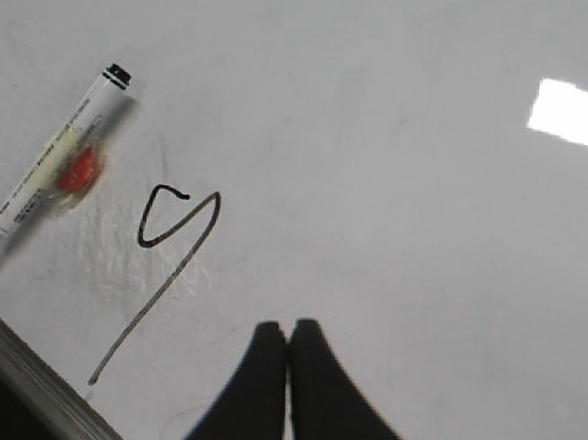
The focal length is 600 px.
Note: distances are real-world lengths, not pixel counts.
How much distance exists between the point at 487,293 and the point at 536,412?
50 mm

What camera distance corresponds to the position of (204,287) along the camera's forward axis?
0.310 metres

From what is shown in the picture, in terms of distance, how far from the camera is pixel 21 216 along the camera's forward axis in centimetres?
35.2

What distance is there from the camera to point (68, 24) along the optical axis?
15.66 inches

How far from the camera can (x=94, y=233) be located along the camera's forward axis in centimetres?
34.3

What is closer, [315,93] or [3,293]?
[315,93]

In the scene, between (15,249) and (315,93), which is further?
(15,249)

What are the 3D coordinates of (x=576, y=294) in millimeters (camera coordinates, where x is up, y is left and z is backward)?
(-31, -117, -251)

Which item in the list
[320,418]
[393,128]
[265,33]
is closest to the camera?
[320,418]

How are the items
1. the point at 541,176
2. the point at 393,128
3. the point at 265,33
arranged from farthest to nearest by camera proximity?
the point at 265,33 > the point at 393,128 > the point at 541,176

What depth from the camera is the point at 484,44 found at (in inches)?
11.59

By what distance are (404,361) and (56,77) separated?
28.4 cm

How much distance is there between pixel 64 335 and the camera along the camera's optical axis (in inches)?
12.98

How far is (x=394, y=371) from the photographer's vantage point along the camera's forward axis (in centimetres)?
26.7

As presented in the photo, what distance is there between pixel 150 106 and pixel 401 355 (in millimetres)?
205

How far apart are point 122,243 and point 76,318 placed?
0.048 metres

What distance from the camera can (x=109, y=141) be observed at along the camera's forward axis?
1.177 ft

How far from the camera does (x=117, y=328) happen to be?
12.60 inches

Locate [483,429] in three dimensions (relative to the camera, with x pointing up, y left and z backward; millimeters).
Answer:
(-86, -77, -249)

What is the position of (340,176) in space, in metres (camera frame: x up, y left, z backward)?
(0.022, -0.024, -0.301)

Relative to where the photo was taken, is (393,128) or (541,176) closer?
(541,176)

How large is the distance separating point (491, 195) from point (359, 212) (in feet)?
0.201

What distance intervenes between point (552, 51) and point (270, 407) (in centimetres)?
25.8
